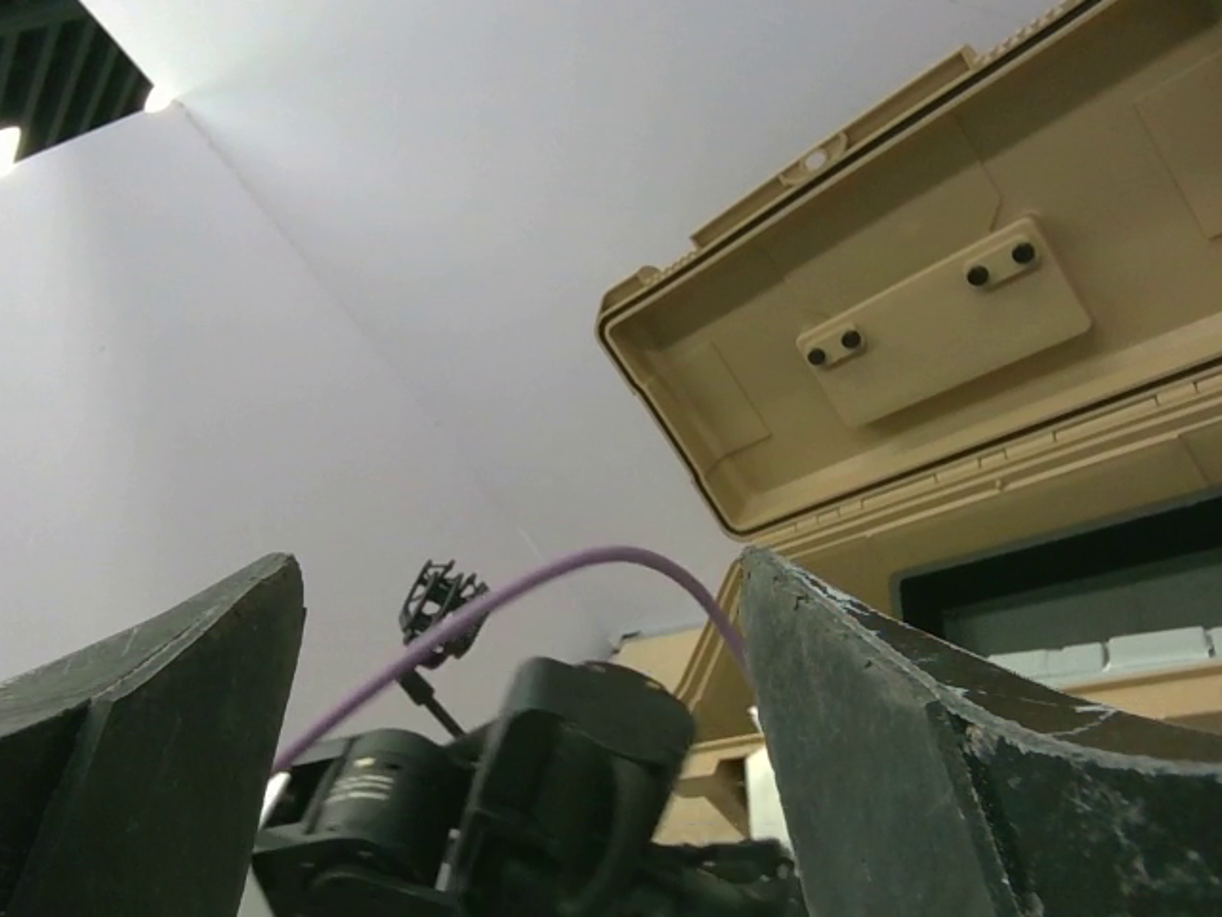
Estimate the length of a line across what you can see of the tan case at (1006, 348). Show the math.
Actual span ≈ 30.0 cm
Endpoints: (911, 83), (1069, 523)
Apparent span = √((1069 − 911)² + (523 − 83)²) = 468 px
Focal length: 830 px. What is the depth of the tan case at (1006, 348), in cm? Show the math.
Distance from the camera = focal length × actual span / apparent span = 830 × 30.0 / 468 = 53.2 cm
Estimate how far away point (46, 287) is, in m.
0.885
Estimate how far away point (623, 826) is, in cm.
28.6
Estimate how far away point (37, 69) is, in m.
2.825
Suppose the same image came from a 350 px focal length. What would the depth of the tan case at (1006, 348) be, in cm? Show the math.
Distance from the camera = focal length × actual span / apparent span = 350 × 30.0 / 468 = 22.4 cm
